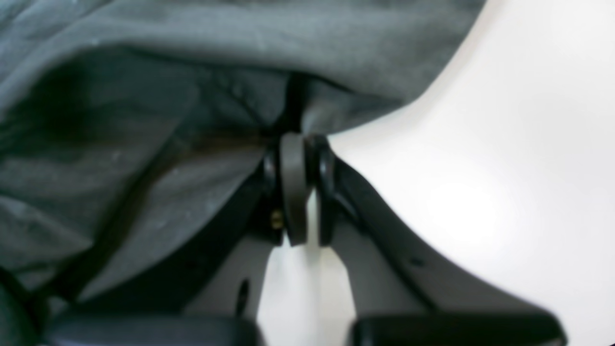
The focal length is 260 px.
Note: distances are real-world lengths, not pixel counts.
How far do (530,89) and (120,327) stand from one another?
160 millimetres

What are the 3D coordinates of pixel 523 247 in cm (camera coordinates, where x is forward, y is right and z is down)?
(12.0, 9.9, 3.4)

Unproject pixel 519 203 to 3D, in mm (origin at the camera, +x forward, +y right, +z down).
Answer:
(118, 96, 14)

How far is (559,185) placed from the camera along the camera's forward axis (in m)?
0.119

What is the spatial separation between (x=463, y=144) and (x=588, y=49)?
0.069 metres

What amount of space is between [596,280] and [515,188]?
64mm

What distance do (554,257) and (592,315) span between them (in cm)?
3.8

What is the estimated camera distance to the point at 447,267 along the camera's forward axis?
57 millimetres

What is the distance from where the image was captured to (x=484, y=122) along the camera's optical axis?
11.8 centimetres

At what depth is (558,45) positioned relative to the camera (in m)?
0.114

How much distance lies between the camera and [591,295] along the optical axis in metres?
0.124

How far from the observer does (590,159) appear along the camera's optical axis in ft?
0.389

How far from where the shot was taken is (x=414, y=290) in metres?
0.051

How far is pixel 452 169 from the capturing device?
0.120 m

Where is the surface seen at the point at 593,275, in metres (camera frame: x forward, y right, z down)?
(0.124, 0.137, 0.049)

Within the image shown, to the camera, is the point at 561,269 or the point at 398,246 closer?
the point at 398,246

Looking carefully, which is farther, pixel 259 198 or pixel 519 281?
pixel 519 281

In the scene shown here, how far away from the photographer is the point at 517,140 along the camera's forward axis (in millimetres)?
117

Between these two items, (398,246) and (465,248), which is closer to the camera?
(398,246)

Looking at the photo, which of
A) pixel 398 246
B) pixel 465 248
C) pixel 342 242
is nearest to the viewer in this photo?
pixel 398 246

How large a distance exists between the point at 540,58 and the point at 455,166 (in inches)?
2.34

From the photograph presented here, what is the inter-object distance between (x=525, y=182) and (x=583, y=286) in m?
0.061

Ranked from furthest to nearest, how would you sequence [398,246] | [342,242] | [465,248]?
[465,248] → [342,242] → [398,246]
